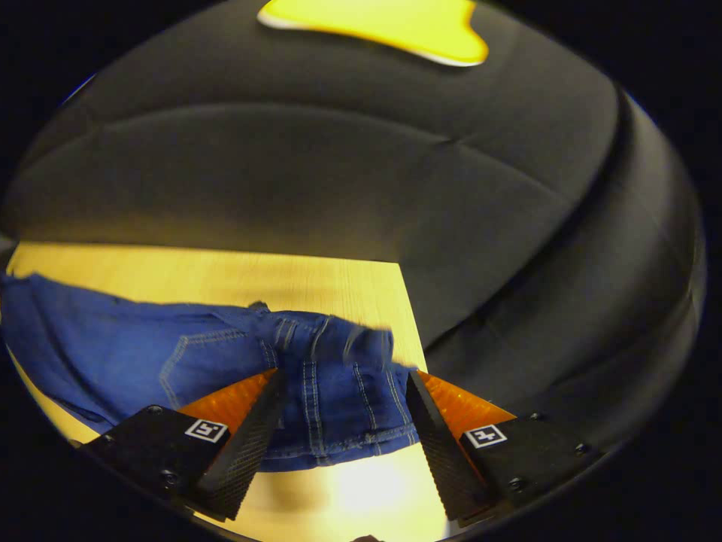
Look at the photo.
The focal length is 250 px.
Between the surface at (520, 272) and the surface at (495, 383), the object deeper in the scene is the surface at (495, 383).
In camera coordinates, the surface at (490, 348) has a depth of 54.5 centimetres.
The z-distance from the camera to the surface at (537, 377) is 42.1 centimetres.
